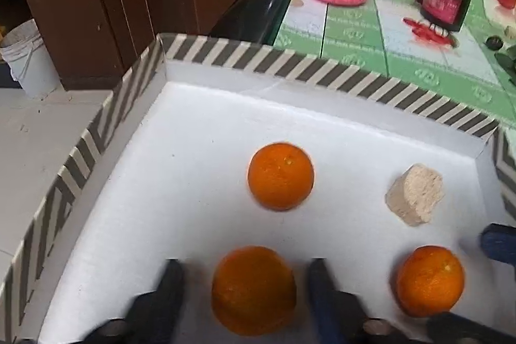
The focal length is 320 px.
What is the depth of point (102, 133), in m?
0.137
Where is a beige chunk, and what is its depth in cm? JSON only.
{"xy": [416, 191], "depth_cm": 13.9}
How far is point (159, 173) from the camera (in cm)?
15.9
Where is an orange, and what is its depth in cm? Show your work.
Pixel: (281, 175)
Endpoints: (280, 142), (280, 210)
Size in the image = 210 − 142 = 68 px
True size ≈ 3.0 cm
Depth = focal length × true size / size in the image = 320 × 3.0 / 68 = 14.1 cm
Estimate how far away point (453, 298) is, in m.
0.107
